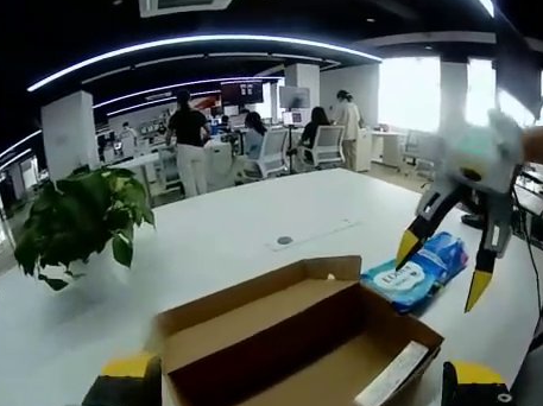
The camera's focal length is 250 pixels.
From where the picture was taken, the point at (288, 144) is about 3.19 meters away.
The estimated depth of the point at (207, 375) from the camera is 0.23 meters.
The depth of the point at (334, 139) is 3.14 meters.
